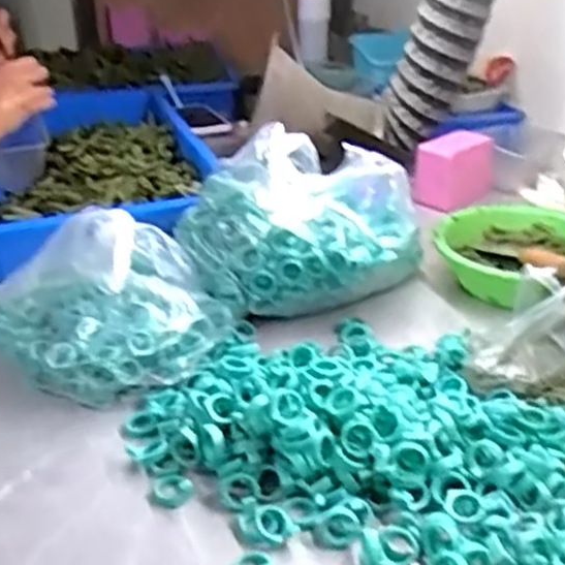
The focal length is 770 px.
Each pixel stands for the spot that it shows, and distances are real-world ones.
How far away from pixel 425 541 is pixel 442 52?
2.587 ft

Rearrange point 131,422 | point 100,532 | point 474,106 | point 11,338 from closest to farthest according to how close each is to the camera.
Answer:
point 100,532 < point 131,422 < point 11,338 < point 474,106

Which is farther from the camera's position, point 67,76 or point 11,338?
point 67,76

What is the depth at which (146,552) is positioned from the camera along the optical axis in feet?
1.825

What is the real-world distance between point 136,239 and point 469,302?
15.35 inches

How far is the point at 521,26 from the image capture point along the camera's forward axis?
117.6 centimetres

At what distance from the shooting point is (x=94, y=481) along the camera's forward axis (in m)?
0.628

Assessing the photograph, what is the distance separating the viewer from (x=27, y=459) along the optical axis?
65.7 centimetres

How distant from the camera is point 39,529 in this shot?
0.580 metres

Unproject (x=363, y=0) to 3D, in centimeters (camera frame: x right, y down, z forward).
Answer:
(17.2, -59.5, 164.8)

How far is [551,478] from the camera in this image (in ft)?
1.892

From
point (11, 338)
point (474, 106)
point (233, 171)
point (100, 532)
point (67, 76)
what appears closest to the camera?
point (100, 532)

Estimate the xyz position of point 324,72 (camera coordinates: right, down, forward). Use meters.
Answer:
(0.085, -0.414, 1.539)

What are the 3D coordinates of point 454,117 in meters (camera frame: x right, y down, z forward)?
(0.275, -0.262, 1.223)

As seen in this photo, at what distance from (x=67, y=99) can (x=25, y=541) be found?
109.7 centimetres

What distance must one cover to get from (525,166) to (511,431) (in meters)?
0.665

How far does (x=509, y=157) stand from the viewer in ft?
3.915

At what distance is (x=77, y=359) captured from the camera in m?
0.688

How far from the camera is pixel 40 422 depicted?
70.0cm

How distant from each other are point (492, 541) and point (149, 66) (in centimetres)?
129.4

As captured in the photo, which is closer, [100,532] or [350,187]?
[100,532]

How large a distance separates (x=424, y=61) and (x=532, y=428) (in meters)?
0.648

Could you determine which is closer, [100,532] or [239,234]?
[100,532]
